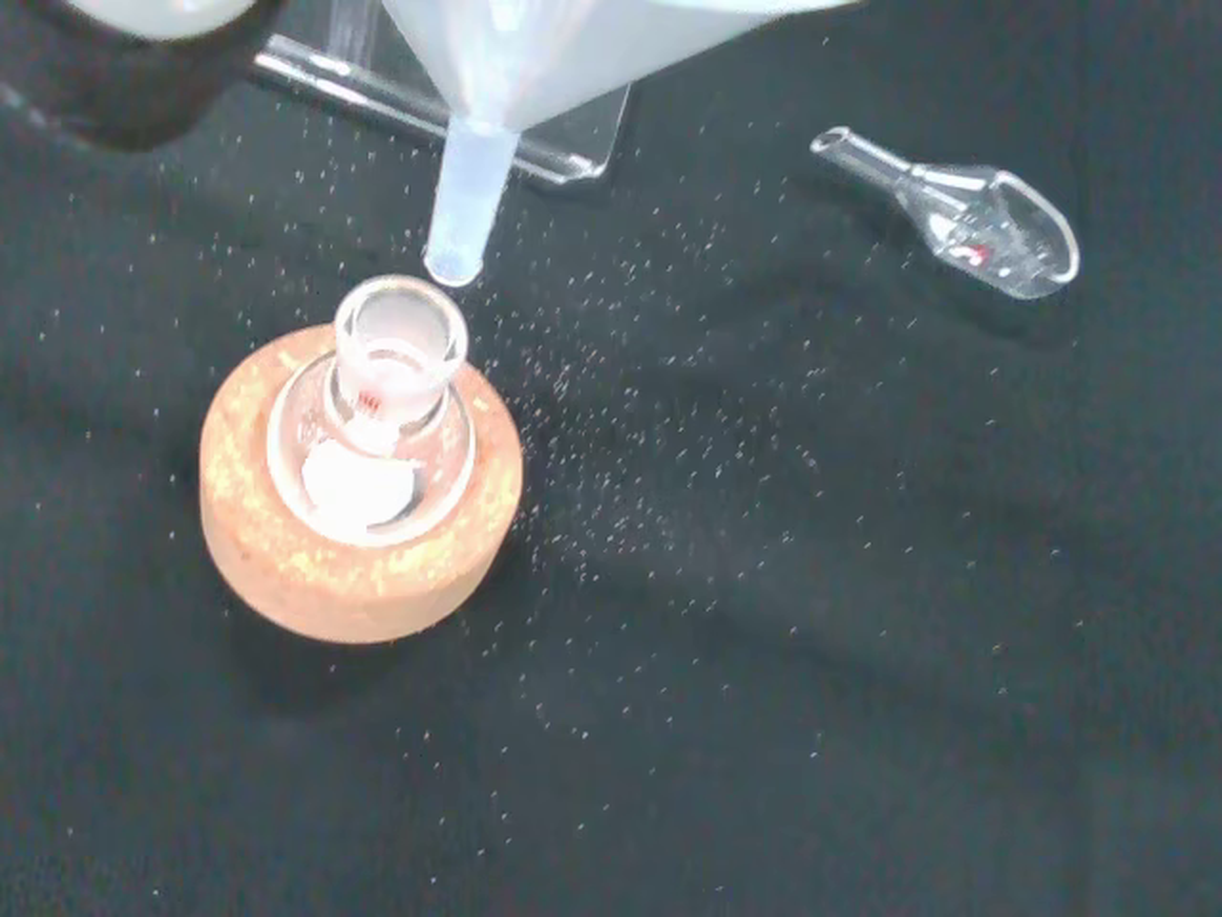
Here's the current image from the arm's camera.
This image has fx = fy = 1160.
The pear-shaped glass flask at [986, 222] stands 0.7 in high.
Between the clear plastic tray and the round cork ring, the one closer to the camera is the round cork ring.
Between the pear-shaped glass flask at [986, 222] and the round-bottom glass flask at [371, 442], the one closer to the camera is the round-bottom glass flask.
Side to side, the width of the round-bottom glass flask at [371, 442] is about 1.8 in.
